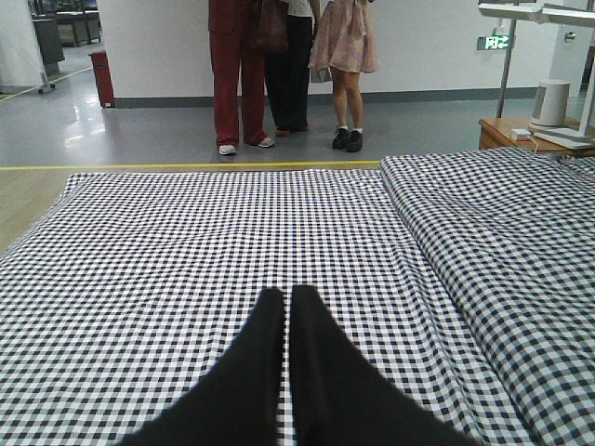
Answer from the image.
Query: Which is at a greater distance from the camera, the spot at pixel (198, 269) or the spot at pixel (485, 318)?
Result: the spot at pixel (198, 269)
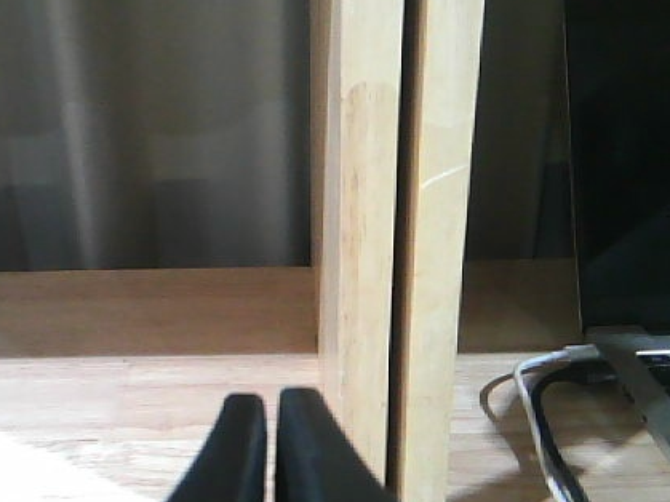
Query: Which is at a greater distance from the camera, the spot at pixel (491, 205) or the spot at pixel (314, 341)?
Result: the spot at pixel (491, 205)
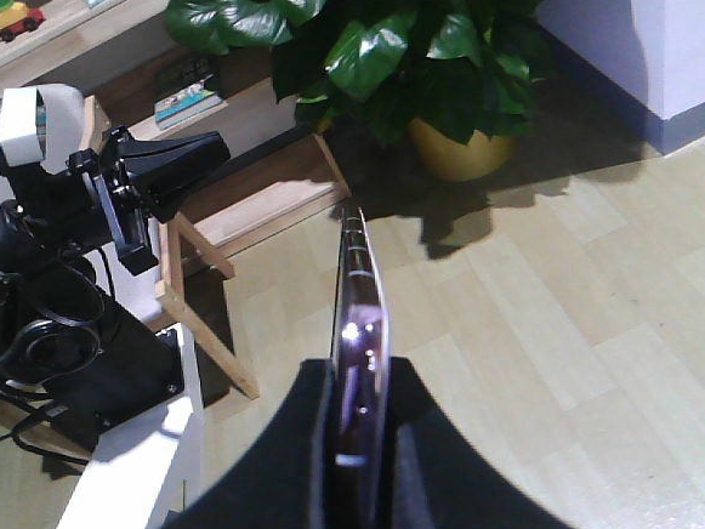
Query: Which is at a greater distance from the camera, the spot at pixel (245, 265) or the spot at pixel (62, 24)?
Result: the spot at pixel (245, 265)
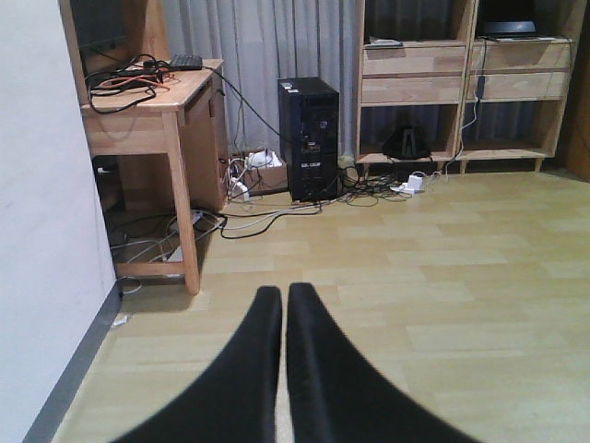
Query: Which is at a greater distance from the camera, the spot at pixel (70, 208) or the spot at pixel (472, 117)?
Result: the spot at pixel (472, 117)
